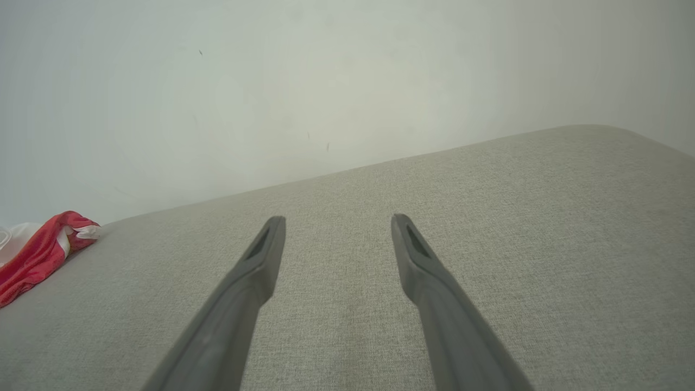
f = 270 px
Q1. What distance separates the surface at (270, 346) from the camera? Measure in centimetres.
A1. Approximately 20.1cm.

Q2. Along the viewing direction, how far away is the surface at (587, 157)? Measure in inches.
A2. The camera is 11.9in from the surface at (587, 157).

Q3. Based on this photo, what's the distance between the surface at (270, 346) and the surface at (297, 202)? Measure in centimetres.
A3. Just about 21.0cm.

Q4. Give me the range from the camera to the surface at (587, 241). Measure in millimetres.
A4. Depth: 204mm.

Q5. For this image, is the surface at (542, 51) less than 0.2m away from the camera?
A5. nope

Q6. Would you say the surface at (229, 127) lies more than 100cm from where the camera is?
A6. nope

